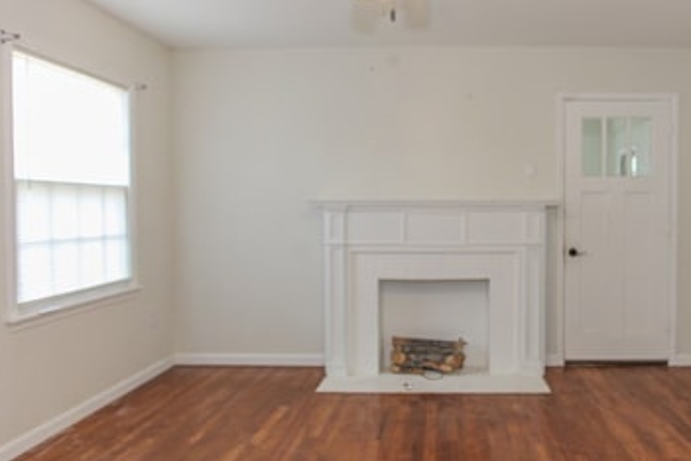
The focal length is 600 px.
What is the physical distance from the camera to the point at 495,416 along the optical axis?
3578mm

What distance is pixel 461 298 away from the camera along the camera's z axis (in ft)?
15.4

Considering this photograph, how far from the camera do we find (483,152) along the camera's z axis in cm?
466

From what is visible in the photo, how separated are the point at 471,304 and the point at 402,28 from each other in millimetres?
2140

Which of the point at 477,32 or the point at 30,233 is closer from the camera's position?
the point at 30,233

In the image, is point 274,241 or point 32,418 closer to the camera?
point 32,418

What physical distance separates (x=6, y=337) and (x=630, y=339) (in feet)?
13.6

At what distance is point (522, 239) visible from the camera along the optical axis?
14.2 ft

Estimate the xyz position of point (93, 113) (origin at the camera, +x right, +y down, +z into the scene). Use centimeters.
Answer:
(-155, -74, 412)

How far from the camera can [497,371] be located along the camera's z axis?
438cm

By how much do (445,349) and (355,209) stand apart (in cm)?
126

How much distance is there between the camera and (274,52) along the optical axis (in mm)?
4886

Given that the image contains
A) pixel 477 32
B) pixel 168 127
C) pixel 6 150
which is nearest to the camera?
pixel 6 150

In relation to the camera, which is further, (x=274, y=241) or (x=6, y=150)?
(x=274, y=241)

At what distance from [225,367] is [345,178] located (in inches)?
69.7

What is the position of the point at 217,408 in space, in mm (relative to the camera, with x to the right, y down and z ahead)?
(-776, 1125, 3989)

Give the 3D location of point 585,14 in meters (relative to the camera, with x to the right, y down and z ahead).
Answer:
(1.56, -1.40, 3.70)

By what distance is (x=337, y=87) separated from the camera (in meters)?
4.83

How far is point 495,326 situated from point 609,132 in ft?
5.88

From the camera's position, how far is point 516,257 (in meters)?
4.36

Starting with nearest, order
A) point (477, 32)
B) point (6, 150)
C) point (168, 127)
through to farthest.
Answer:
point (6, 150), point (477, 32), point (168, 127)

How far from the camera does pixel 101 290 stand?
13.7 feet

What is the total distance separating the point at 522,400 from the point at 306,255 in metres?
2.02
